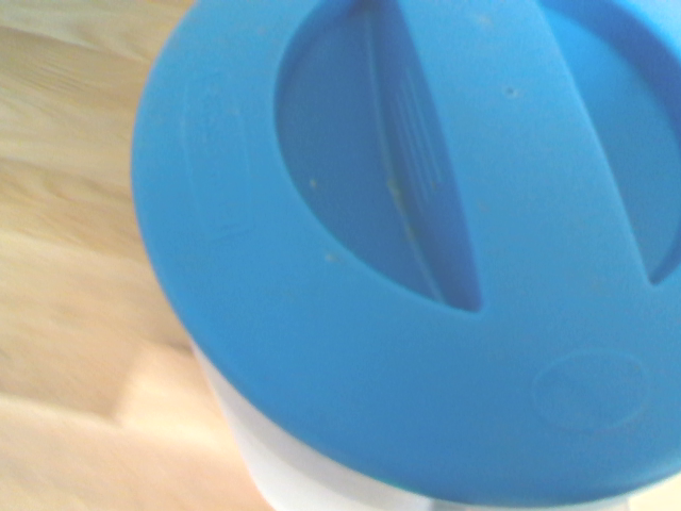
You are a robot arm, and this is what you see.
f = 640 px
**Let me know the depth of the surface at (18, 339). Measure in cm.**
I'd say 38.1 cm.

**Looking at this photo, what's the depth of the surface at (90, 272) (cm)?**
That's 40.3 cm.

**what depth is the surface at (81, 78) at
Measure in cm.**
Roughly 45.7 cm from the viewpoint.

**From the viewpoint of this shot, is the surface at (85, 179) under 20 cm away? Return a boolean.**
false

**depth from camera for the surface at (82, 262)
Measure in cm.**
The camera is 40.5 cm from the surface at (82, 262).

**If I'm looking through this camera, how far away is the surface at (142, 459) (cm)?**
It's roughly 35.7 cm from the lens.

